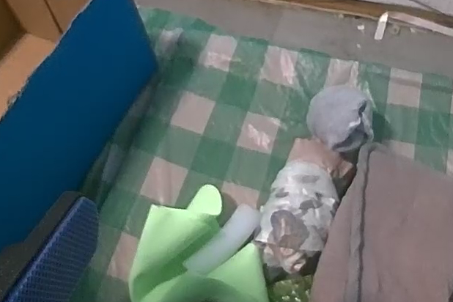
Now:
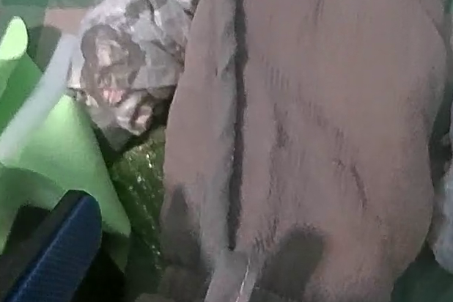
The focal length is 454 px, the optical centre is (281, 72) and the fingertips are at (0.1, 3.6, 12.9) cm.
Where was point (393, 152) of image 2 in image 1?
out of view
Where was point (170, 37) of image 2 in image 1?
[321, 225]
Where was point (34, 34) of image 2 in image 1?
[214, 196]
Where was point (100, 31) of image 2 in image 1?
[284, 215]
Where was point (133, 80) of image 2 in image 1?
[301, 245]
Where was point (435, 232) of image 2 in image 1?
out of view
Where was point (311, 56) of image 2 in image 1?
[397, 248]
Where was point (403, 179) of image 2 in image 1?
out of view
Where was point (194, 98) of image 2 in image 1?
[336, 262]
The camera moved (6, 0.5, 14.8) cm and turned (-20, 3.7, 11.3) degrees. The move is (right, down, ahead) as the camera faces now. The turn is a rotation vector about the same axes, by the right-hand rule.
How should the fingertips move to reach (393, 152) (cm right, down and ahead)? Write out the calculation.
Same point in image 1: out of view, so can't triangulate
Depth ≈ 14.2 cm
Right of the camera = (x - centre x) * depth / focal length = (393 - 281) * 14.2 / 454 = 3.5 cm
Down from the camera = (y - centre y) * depth / focal length = (152 - 72) * 14.2 / 454 = 2.5 cm
From the fingertips = (right, down, depth) - fingertips = (3.5, 2.5, 14.2) - (0.1, 3.6, 12.9) = (3.4, -1.1, 1.3) cm
Would the fingertips close on that exact spot? no
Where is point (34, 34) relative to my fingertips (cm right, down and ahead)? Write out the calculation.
Same point in image 1: (214, 196)
Lens distortion: too large to triangulate
Depth ≈ 20.8 cm
Right of the camera ≈ -12.7 cm
Down from the camera ≈ -2.0 cm
From the fingertips = (right, down, depth) - fingertips = (-12.7, -2.0, 20.8) - (0.1, 3.6, 12.9) = (-12.8, -5.6, 7.9) cm
Would the fingertips close on that exact spot? no
